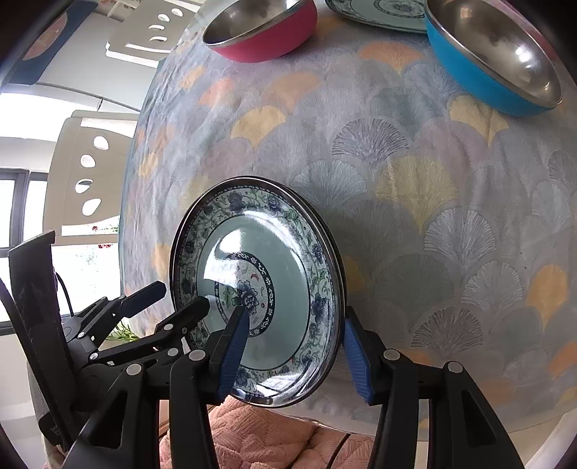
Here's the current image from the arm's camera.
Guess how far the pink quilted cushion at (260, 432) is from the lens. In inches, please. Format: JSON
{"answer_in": 8.8}
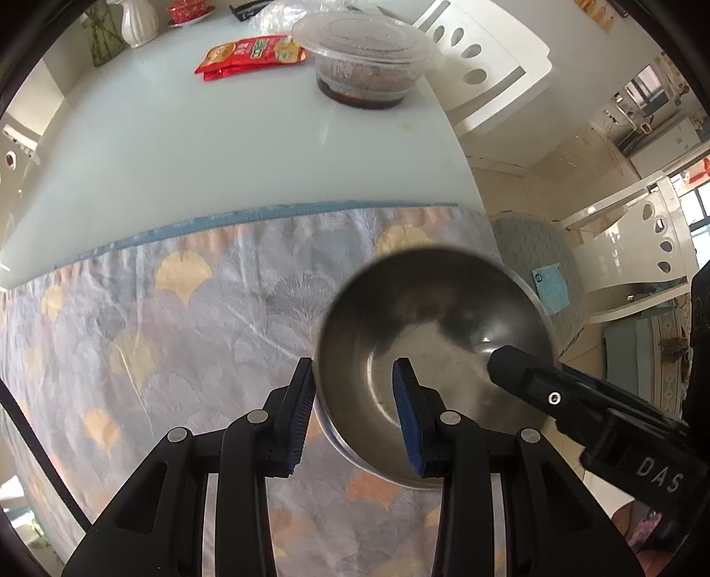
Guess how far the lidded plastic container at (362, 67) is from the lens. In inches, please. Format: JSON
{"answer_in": 7.6}
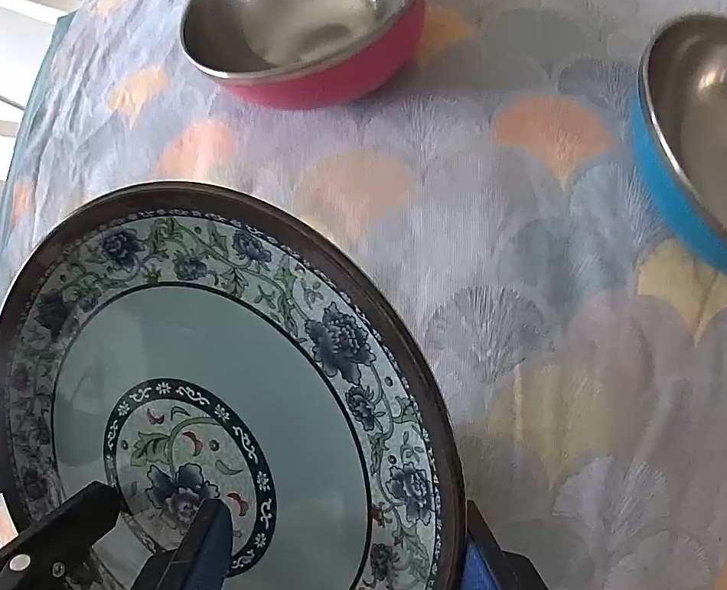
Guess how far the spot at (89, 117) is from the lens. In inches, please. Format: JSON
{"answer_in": 11.0}
